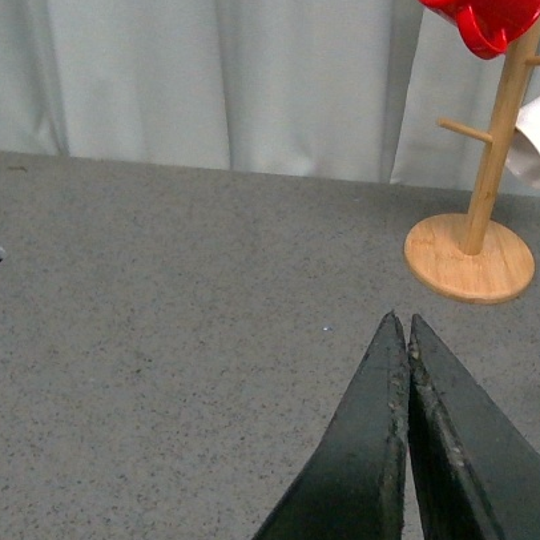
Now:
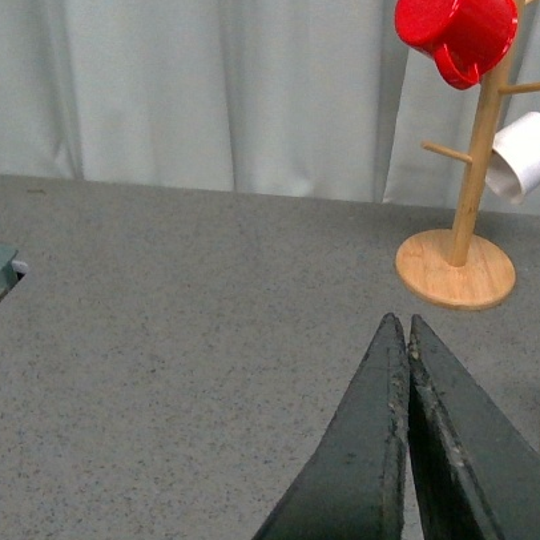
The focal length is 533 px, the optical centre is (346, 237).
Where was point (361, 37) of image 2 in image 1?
[369, 1]
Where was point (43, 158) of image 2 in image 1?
[25, 134]
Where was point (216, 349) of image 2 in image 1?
[208, 346]
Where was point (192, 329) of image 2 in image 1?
[182, 323]
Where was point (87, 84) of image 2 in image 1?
[69, 51]
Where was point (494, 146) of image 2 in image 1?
[517, 124]
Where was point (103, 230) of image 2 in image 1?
[88, 212]
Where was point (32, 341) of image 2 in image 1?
[7, 335]
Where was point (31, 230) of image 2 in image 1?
[10, 211]
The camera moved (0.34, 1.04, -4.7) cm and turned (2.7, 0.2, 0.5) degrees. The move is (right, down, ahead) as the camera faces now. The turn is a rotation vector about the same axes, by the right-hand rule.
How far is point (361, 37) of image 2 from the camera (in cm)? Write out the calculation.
In image 1: (369, 1)
Lens distortion: small
With the camera's turn undone = (369, 1) rotated by (-2.7, -0.2, -0.5) degrees = (365, 30)
Shift in y = 30 − 37 = -7 px, too small to triangulate
Estimated depth ≈ 59.0 cm
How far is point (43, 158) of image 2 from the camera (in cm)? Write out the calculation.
In image 1: (25, 134)
Lens distortion: small
With the camera's turn undone = (25, 134) rotated by (-2.7, -0.2, -0.5) degrees = (24, 162)
Shift in x = 24 − 43 = -19 px
Pixels from centre = 24 − 346 = -322 px
Depth = (focal length × move right − pixels from centre × move ahead) ÷ shift = (533 × 0.34 − (-322) × (-4.7)) ÷ (-19) = (181.22 − 1513.4) ÷ (-19) = -1332.18 ÷ (-19) = 70.1 cm
